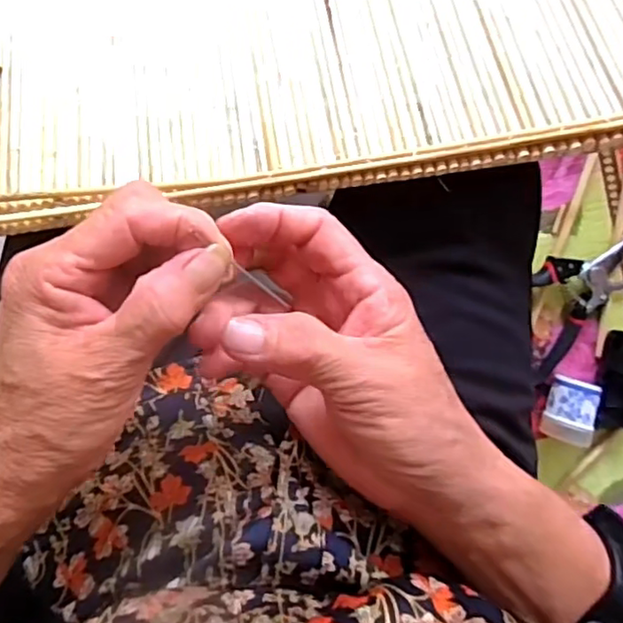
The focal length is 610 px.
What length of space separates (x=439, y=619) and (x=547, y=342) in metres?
0.576

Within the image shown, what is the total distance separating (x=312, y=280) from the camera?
282mm

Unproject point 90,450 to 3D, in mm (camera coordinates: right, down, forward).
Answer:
(-81, 50, 222)

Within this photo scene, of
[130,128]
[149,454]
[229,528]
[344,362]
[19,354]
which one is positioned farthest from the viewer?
[130,128]

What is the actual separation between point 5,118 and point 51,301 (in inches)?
8.96

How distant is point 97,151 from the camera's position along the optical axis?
0.365 m

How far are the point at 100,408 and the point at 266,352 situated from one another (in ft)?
0.211

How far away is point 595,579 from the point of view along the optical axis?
0.286 meters

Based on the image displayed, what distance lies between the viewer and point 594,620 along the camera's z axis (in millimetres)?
284

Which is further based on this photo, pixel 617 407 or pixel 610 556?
pixel 617 407

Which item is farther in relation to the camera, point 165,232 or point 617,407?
point 617,407

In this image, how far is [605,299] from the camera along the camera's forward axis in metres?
0.767

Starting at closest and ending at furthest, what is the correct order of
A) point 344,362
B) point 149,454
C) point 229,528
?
point 344,362, point 229,528, point 149,454

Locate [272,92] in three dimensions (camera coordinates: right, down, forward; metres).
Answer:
(-0.026, -0.142, 0.376)

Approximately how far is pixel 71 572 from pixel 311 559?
0.115 metres

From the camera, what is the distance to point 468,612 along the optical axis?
25.1cm

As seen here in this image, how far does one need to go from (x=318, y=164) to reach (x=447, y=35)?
12.4cm

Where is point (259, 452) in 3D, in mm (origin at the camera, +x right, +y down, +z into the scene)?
(-27, 65, 300)

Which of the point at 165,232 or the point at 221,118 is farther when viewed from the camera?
the point at 221,118

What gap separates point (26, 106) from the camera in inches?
14.50

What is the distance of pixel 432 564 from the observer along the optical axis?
1.005 ft

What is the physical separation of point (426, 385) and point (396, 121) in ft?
0.603

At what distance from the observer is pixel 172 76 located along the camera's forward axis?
37.8 centimetres
